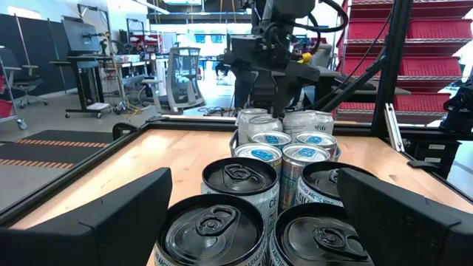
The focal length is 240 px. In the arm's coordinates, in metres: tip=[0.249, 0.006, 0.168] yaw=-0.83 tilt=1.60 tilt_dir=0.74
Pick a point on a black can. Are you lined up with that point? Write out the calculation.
Black can: at (314, 240)
Going straight down, the gripper lands at: (258, 245)
Offset right in the picture ≈ 0.029 m
Offset up in the picture ≈ 0.003 m
Picture right, in the arm's axes = (cos(yaw), sin(yaw)) = (cos(-0.83), sin(-0.83)) = (0.675, -0.738)
Picture up, in the arm's axes = (-sin(yaw), cos(yaw)) = (0.738, 0.675)
Move = offset right * picture right + offset up * picture up = 0.029 * (0.675, -0.738) + 0.003 * (0.738, 0.675) = (0.022, -0.019) m
Target = tip + move = (0.249, 0.006) + (0.022, -0.019) = (0.271, -0.013) m
Distance to move = sqrt(0.022^2 + (-0.019)^2) = 0.029 m
Lined up (within 0.02 m)? 0.029 >= 0.02, so no
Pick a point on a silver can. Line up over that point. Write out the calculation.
Silver can: at (276, 139)
Going straight down, the gripper lands at: (258, 245)
Offset right in the picture ≈ 0.038 m
Offset up in the picture ≈ 0.197 m
Picture right, in the arm's axes = (cos(yaw), sin(yaw)) = (cos(-0.83), sin(-0.83)) = (0.675, -0.738)
Picture up, in the arm's axes = (-sin(yaw), cos(yaw)) = (0.738, 0.675)
Move = offset right * picture right + offset up * picture up = 0.038 * (0.675, -0.738) + 0.197 * (0.738, 0.675) = (0.171, 0.105) m
Target = tip + move = (0.249, 0.006) + (0.171, 0.105) = (0.420, 0.111) m
Distance to move = sqrt(0.171^2 + 0.105^2) = 0.201 m
Lined up already (within 0.02 m)? 0.201 >= 0.02, so no
